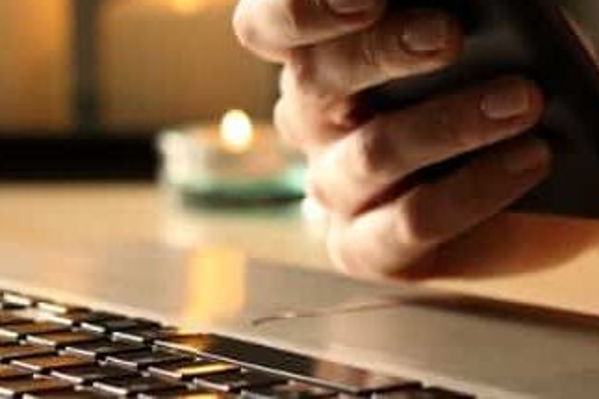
Compute the depth of the glass candle holder at pixel (x=230, y=162) in camera coordinates. Use inches. Digits only.
44.4

What is the Euclidean distance between the white pillar candle at pixel (x=177, y=43) and the glass candle holder at pixel (x=230, y=162), in inches? Digits only.
6.2

What depth does the camera see the keyboard key at pixel (x=191, y=370) at, in inches? Digits only.
27.9

How far off is the white pillar candle at pixel (x=177, y=43) from whoever took this picture, in inches? Digits only.
50.3

What's the depth of the spot at (x=559, y=260) in this frame, in inches? Digits only.
37.7

Looking at this photo, is the spot at (x=386, y=253) or the spot at (x=208, y=108) farther from where the picture was taken?
spot at (x=208, y=108)

